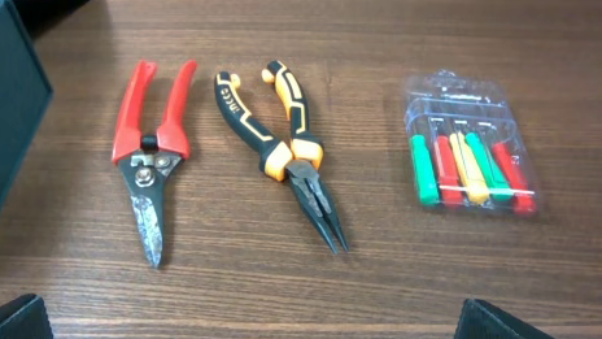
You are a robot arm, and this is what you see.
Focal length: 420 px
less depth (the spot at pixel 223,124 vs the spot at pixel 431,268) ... the spot at pixel 431,268
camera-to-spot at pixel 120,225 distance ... 9.6 in
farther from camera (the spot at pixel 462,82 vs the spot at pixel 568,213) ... the spot at pixel 462,82
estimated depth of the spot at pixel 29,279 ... 8.6 in
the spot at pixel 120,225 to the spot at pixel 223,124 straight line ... 4.1 in
